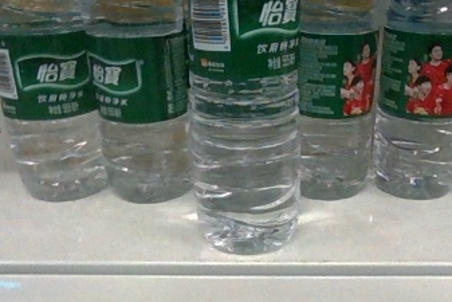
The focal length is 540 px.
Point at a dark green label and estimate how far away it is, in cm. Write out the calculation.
Position in the image: (137, 71)
Opposite edges: (137, 38), (140, 123)
Size in pixels = sqrt((140 - 137)^2 + (123 - 38)^2) = 85 px
Actual size: about 5.2 cm
Distance from the camera = focal length * actual size / size in pixels = 540 * 5.2 / 85 = 33.0 cm
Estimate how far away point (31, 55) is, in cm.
32.8
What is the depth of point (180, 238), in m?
0.339
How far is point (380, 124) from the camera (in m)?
0.376
